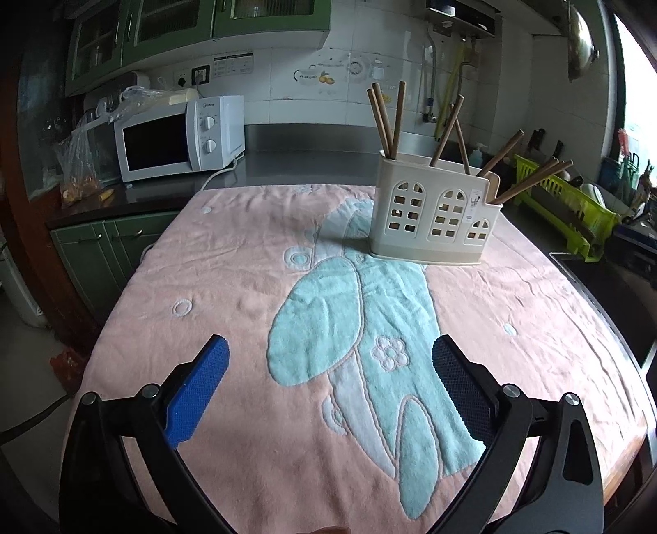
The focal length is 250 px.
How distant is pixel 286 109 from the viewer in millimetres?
915

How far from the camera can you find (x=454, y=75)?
2.655 feet

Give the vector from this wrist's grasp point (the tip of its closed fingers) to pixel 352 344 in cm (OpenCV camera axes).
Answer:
(2.1, 4.3, 11.2)

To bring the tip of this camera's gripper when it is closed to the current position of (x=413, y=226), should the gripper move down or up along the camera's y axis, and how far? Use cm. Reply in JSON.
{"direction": "up", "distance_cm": 8.8}

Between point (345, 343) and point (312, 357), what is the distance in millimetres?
38

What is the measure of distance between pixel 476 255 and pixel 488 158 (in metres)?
0.901

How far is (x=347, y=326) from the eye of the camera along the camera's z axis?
26.0 centimetres

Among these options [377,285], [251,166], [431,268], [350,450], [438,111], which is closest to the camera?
[350,450]

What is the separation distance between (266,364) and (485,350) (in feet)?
0.765

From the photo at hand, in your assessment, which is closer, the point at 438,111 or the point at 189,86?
the point at 189,86

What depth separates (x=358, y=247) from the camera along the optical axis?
0.383 m

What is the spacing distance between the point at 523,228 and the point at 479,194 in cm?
43.9

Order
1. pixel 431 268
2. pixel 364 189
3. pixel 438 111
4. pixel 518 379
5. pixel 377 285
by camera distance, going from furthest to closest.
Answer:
pixel 438 111 > pixel 364 189 > pixel 431 268 > pixel 377 285 > pixel 518 379

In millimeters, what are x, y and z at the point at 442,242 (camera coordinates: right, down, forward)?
(161, -33, 340)

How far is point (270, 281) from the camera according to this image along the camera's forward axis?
12.05 inches

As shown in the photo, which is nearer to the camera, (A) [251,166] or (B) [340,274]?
(B) [340,274]

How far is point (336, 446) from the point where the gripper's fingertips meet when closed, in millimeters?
109

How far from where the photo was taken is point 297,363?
0.721 ft

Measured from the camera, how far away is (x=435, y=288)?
0.315 m

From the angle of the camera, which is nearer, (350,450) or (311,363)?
(350,450)

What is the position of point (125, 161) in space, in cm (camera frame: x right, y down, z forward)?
(-72.7, -36.7, 61.5)

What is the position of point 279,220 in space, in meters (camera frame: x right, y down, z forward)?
(-0.090, -0.080, 0.435)

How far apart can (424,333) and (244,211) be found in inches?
14.93

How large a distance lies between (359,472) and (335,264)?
10.06 inches

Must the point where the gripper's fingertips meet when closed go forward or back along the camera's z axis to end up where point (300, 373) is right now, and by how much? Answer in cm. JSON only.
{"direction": "forward", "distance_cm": 8.1}

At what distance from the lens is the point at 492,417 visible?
54mm

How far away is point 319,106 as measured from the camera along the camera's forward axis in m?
0.925
